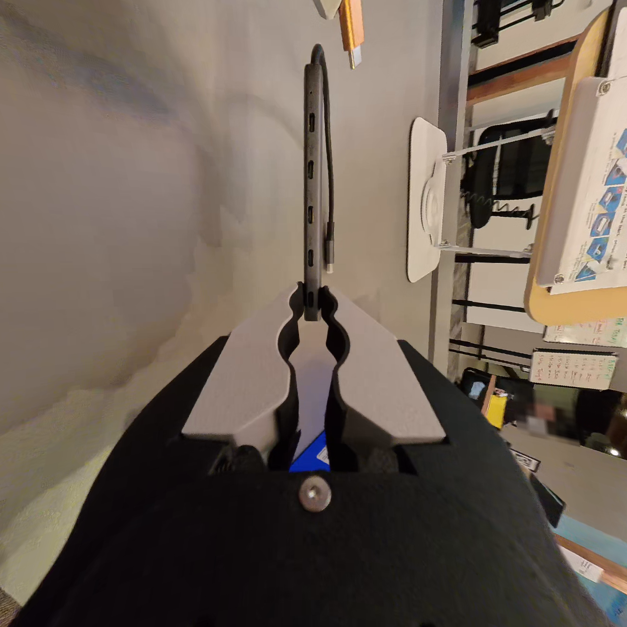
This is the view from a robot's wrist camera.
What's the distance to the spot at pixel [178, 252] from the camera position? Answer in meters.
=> Approximately 0.143 meters
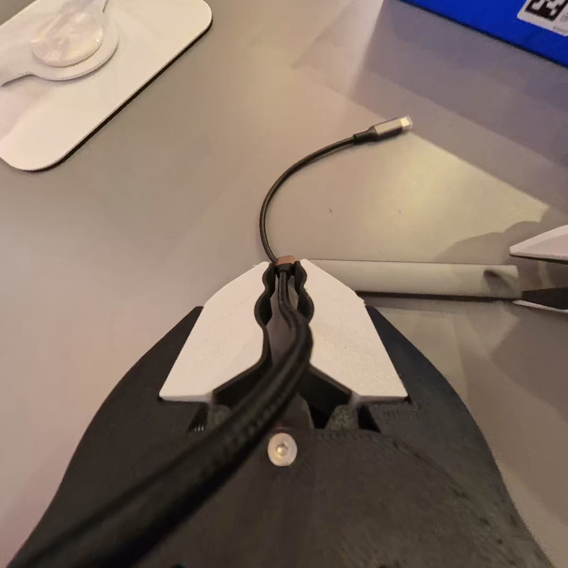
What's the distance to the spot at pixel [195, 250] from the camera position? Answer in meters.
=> Approximately 0.167 meters
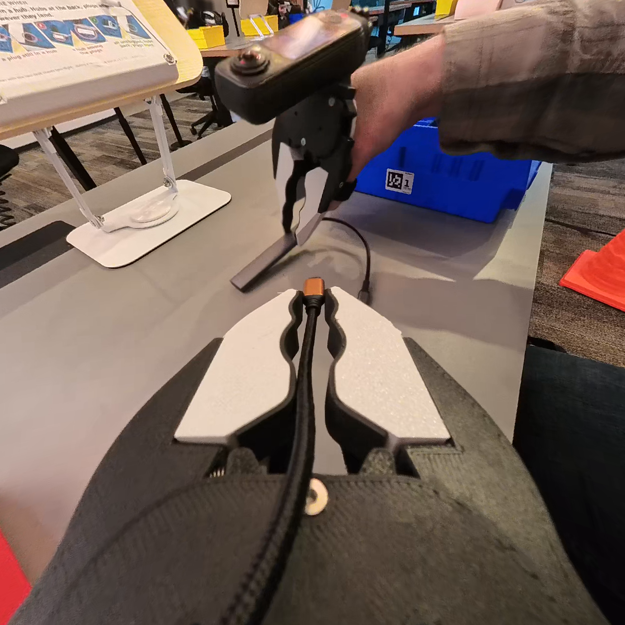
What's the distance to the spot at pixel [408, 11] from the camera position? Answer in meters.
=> Approximately 3.984 meters
